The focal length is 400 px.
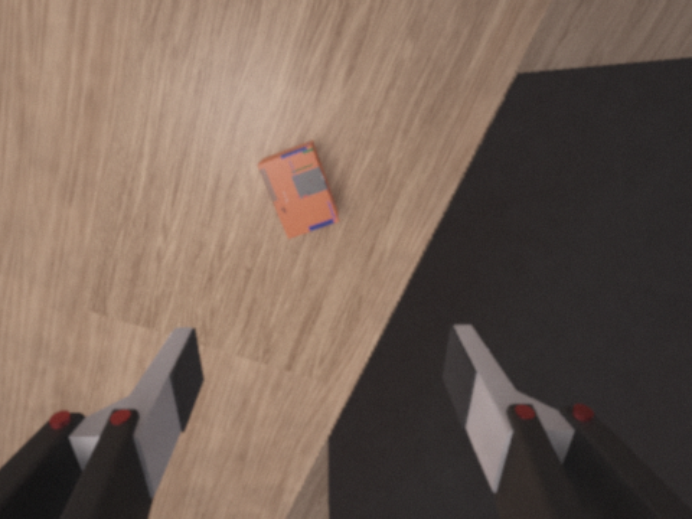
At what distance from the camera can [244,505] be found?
66.0 centimetres

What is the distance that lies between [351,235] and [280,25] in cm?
23.3

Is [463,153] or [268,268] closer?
[463,153]

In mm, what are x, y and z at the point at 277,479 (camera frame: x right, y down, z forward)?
(-111, 352, 640)

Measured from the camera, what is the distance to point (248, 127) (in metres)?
0.430

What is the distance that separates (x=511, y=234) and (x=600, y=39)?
0.726 m

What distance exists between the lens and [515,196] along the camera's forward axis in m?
1.004

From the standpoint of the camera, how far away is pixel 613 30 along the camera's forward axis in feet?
3.945

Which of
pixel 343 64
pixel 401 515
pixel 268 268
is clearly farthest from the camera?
pixel 401 515

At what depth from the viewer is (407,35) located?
405 mm

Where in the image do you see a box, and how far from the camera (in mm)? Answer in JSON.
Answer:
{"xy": [299, 189], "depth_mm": 414}

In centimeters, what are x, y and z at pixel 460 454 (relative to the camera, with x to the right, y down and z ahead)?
(24.0, 41.2, 85.9)

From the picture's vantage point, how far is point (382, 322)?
1.756ft

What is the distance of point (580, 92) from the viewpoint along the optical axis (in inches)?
35.46

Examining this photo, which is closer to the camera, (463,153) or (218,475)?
(463,153)

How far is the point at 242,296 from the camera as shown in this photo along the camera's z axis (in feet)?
1.669

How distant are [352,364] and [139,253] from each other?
313 mm

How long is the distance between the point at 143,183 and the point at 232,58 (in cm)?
17.1
